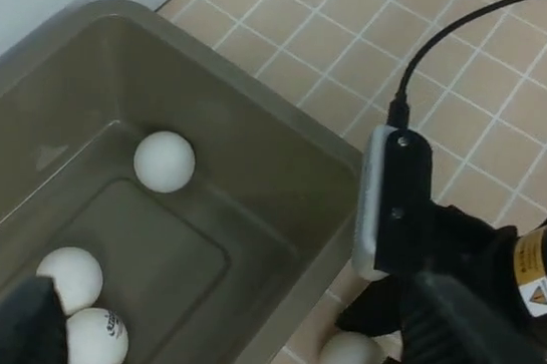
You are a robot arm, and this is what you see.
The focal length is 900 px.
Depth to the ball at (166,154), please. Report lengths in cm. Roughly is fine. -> 57 cm
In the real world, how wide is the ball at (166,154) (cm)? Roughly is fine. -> 4 cm
